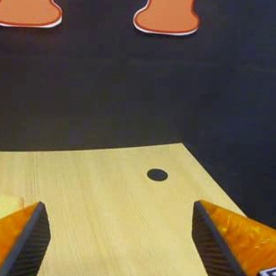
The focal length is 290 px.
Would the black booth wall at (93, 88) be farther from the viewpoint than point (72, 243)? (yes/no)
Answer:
yes
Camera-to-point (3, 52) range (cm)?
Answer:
55.7 cm
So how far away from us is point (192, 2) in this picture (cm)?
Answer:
59.5 cm
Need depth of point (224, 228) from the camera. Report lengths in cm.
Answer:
12.4 cm
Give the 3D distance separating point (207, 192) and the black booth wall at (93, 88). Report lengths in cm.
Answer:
38.9 cm
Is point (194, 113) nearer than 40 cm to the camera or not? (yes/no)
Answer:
no
